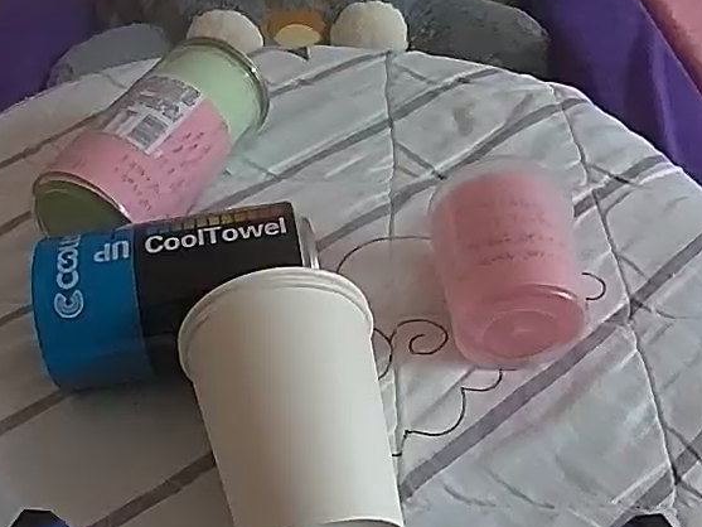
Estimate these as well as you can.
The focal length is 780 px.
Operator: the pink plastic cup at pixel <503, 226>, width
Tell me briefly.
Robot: roughly 56 millimetres
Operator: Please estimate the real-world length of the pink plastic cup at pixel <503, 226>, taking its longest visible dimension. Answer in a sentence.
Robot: I'd guess 86 millimetres.
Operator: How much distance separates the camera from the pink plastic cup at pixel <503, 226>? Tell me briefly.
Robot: Looks like 306 millimetres.
